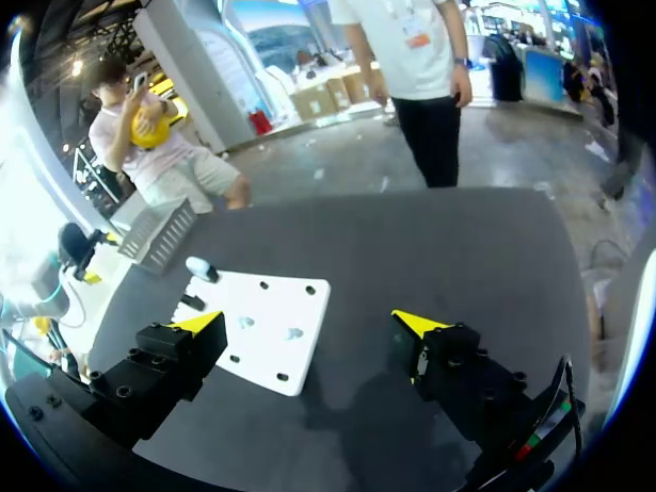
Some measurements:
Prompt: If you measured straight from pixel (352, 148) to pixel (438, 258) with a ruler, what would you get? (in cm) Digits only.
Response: 202.2

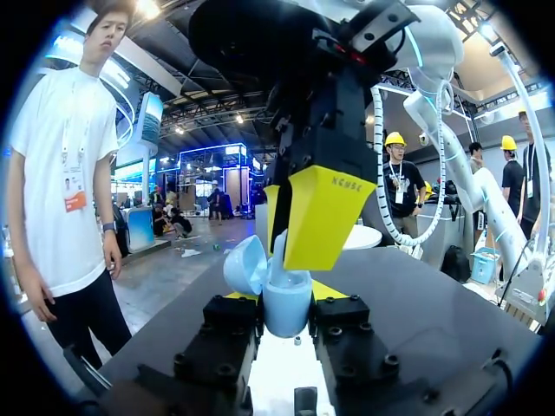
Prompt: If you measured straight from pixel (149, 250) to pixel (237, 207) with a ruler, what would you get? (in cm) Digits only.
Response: 332.3

